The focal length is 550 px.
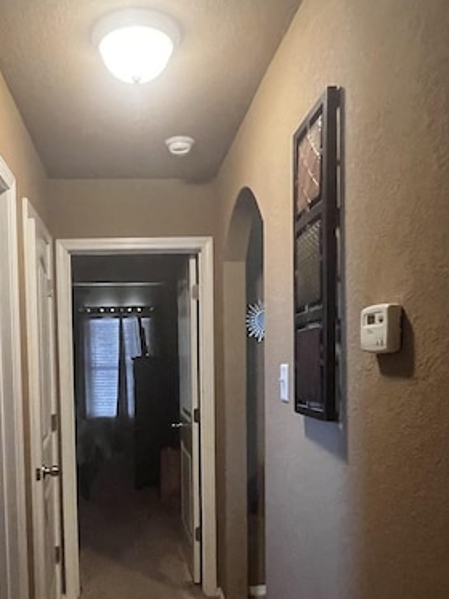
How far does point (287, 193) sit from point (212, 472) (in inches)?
66.3

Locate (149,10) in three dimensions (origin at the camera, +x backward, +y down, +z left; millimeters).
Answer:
(-1722, -793, 233)

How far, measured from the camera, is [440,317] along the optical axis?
1024 millimetres

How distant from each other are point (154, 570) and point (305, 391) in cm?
245

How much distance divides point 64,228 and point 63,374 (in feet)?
2.66

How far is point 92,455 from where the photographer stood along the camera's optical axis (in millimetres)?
5635

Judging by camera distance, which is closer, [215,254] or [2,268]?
[2,268]

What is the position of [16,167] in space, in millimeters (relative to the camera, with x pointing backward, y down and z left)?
(-2144, -487, 812)

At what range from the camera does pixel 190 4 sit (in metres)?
1.72

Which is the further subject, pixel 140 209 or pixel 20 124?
pixel 140 209

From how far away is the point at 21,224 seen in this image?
2.19m

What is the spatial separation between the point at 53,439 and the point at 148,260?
10.1 feet

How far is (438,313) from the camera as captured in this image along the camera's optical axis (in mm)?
1029

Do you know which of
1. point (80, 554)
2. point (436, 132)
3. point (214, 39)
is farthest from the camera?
point (80, 554)

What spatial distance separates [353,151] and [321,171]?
116mm

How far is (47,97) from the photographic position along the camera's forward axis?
2168mm

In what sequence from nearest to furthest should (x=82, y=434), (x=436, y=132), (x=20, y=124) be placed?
(x=436, y=132) < (x=20, y=124) < (x=82, y=434)

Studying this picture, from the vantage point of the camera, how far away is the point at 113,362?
601 centimetres

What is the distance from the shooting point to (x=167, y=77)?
2.12 meters

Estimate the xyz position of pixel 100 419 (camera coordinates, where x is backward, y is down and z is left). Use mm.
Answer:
(-5928, 1370, 1415)

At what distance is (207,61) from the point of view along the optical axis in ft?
6.69

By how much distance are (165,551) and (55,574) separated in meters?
1.25
